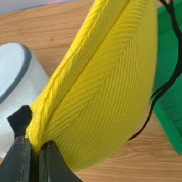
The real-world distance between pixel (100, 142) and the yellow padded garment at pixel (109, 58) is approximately 3.6 cm.
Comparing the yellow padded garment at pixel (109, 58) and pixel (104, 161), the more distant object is pixel (104, 161).
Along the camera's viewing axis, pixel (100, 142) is 14.9 cm out.
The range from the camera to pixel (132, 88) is 15.3 cm.
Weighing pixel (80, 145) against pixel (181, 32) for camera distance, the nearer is pixel (80, 145).
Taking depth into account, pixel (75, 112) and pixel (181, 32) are 52.5 cm apart.
